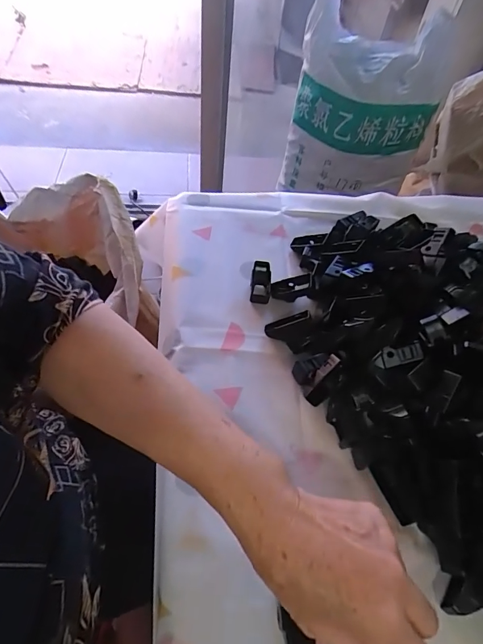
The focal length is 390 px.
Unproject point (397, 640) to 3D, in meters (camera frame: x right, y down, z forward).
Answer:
(0.085, 0.173, 0.213)

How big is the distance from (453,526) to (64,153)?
1757 mm

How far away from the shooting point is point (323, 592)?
221mm

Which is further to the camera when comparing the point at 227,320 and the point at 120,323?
the point at 227,320

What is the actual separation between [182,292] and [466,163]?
88.6cm

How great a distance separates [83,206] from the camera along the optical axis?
1.969 ft

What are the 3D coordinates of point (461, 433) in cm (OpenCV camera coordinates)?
(17.6, 8.9, 31.3)

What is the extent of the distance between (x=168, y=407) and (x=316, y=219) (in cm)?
37.4

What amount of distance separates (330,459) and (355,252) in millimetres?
224

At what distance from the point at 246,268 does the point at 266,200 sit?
13.4 centimetres

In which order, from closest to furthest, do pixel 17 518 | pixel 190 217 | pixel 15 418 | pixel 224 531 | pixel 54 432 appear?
pixel 17 518 → pixel 15 418 → pixel 224 531 → pixel 54 432 → pixel 190 217

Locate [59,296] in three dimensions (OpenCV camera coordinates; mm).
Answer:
(-127, -18, 274)

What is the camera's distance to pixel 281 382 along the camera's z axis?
15.45 inches

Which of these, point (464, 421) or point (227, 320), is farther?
point (227, 320)

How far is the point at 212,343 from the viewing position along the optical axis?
1.346ft

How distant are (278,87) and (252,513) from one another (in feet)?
7.29

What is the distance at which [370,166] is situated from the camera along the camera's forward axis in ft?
3.13

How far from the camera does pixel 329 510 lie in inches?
10.15

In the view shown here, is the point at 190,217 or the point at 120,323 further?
the point at 190,217

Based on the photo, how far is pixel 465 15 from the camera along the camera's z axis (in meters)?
1.10

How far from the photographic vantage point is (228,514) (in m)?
0.24

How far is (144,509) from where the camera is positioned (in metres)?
0.44

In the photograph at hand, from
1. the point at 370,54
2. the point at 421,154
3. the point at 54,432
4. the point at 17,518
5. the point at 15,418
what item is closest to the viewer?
the point at 17,518
